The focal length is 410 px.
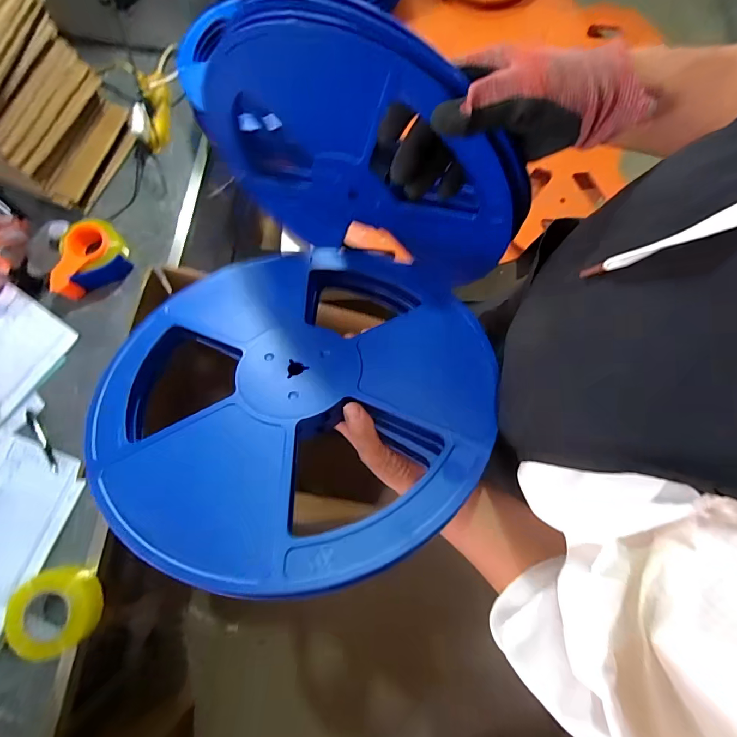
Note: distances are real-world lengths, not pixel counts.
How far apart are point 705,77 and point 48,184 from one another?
3.560ft

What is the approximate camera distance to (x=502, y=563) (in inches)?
12.51

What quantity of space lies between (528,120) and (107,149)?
1006mm

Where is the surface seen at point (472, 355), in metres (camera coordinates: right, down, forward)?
(0.087, -0.011, 0.337)

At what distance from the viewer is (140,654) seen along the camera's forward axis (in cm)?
108.1

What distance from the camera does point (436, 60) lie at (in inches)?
10.42

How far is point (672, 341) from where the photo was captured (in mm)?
184

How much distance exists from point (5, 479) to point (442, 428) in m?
0.921

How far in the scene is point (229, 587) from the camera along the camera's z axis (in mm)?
239

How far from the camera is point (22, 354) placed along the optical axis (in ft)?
2.760

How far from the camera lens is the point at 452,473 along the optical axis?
27.9cm

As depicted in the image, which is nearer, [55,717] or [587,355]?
[587,355]

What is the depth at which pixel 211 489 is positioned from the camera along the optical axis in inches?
11.35

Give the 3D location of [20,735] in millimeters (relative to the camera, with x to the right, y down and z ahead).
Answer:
(-599, 631, 699)

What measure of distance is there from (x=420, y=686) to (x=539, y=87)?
162.1 cm

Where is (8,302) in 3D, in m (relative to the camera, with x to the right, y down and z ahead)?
(-0.764, -0.140, 0.863)

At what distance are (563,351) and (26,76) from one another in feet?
3.424

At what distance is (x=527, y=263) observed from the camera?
0.566 m

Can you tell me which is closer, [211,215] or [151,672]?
[151,672]

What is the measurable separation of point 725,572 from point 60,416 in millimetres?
1005

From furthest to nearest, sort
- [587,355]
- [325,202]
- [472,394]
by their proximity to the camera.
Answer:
1. [325,202]
2. [472,394]
3. [587,355]

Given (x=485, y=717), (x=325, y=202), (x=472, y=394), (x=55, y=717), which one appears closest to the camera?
(x=472, y=394)

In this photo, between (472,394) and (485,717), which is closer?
(472,394)
